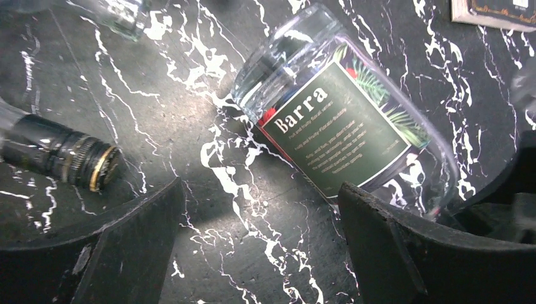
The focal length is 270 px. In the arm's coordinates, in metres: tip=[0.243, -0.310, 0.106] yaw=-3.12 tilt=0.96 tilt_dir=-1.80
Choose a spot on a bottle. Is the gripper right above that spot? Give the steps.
Bottle: pixel (337, 118)
Going straight down, the gripper lands at: (225, 179)
Error right in the image ≈ 0.052 m
Error up in the image ≈ 0.041 m
Image right, in the arm's axes = (cos(yaw), sin(yaw)) = (cos(-3.12), sin(-3.12)) = (-1.000, -0.022)
Image up, in the arm's axes = (-sin(yaw), cos(yaw)) = (0.022, -1.000)
Move = error right * image right + error up * image up = 0.052 * (-1.000, -0.022) + 0.041 * (0.022, -1.000) = (-0.051, -0.042) m
Goal = tip + move = (0.243, -0.310) + (-0.051, -0.042) = (0.192, -0.352) m
Length of the move = sqrt((-0.051)^2 + (-0.042)^2) = 0.066 m
Lined up (within 0.02 m)? 0.066 >= 0.02, so no
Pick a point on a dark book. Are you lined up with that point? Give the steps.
Dark book: pixel (501, 14)
Going straight down, the gripper lands at: (225, 179)
Error right in the image ≈ 0.334 m
Error up in the image ≈ 0.196 m
Image right, in the arm's axes = (cos(yaw), sin(yaw)) = (cos(-3.12), sin(-3.12)) = (-1.000, -0.022)
Image up, in the arm's axes = (-sin(yaw), cos(yaw)) = (0.022, -1.000)
Move = error right * image right + error up * image up = 0.334 * (-1.000, -0.022) + 0.196 * (0.022, -1.000) = (-0.330, -0.203) m
Goal = tip + move = (0.243, -0.310) + (-0.330, -0.203) = (-0.087, -0.513) m
Length of the move = sqrt((-0.330)^2 + (-0.203)^2) = 0.387 m
Lined up (within 0.02 m)? 0.387 >= 0.02, so no
